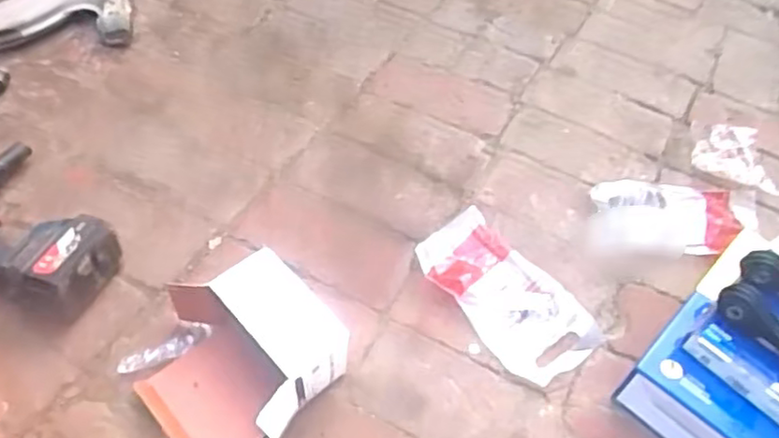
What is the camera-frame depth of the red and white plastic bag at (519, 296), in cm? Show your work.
Opposite edges: (442, 227), (574, 368)
Actual size parallel to the image plane: about 24.0 cm
Size in the image = sqrt((574 - 442)^2 + (368 - 227)^2) = 193 px
Focal length: about 670 px
Depth = focal length * actual size / size in the image = 670 * 24.0 / 193 = 83.3 cm
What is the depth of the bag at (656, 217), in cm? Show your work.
Opposite edges: (594, 213), (742, 228)
Actual size parallel to the image plane: about 20.3 cm
Size in the image = sqrt((742 - 594)^2 + (228 - 213)^2) = 149 px
Depth = focal length * actual size / size in the image = 670 * 20.3 / 149 = 91.3 cm
